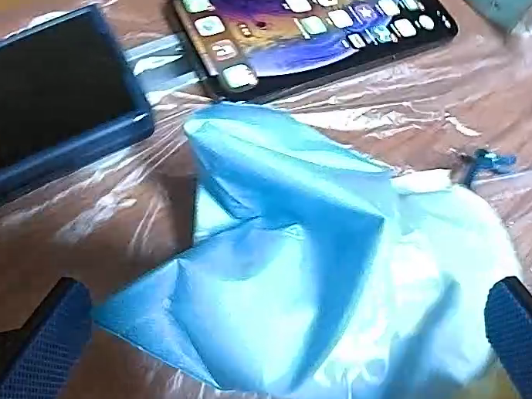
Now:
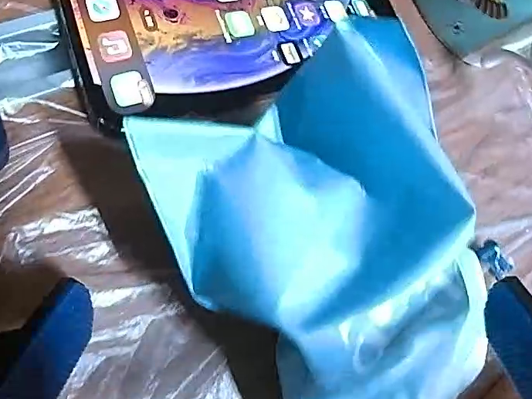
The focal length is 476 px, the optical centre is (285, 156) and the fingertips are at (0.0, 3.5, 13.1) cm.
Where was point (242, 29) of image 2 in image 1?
[316, 29]
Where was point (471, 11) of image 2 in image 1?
out of view
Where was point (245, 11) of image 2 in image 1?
[317, 16]
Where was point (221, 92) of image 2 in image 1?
[308, 72]
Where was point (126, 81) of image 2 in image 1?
[236, 71]
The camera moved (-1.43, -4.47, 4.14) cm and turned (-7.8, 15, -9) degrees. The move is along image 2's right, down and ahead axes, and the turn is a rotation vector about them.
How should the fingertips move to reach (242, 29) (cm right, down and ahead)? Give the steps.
In image 1: (316, 29)
Lens distortion: small
Without the rotation = (316, 29) rotated by (7.8, -15, 9) degrees = (215, -49)
Disparity in y = -49 - 29 = -78 px
Pixels from centre = -49 - 156 = -205 px
Depth = (focal length * move down - pixels from centre * move ahead) / disparity = (476 * (-4.47) - (-205) * 4.14) / (-78) = (-2127.72 - (-848.7)) / (-78) = -1279.02 / (-78) = 16.4 cm
Right of the camera = (x - centre x) * depth / focal length = (242 - 285) * 16.4 / 476 = -1.5 cm
Down from the camera = (y - centre y) * depth / focal length = (29 - 156) * 16.4 / 476 = -4.4 cm
From the fingertips = (right, down, depth) - fingertips = (-1.5, -4.4, 16.4) - (0.0, 3.5, 13.1) = (-1.5, -7.9, 3.3) cm
Between the fingers? no
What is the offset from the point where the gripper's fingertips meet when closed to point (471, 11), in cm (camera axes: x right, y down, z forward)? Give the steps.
In image 1: out of view, so can't triangulate
Estimated depth: about 21.5 cm
Right of the camera: about 9.2 cm
Down from the camera: about -7.2 cm
From the fingertips = (right, down, depth) - fingertips = (9.2, -7.2, 21.5) - (0.0, 3.5, 13.1) = (9.2, -10.7, 8.4) cm
Between the fingers? no
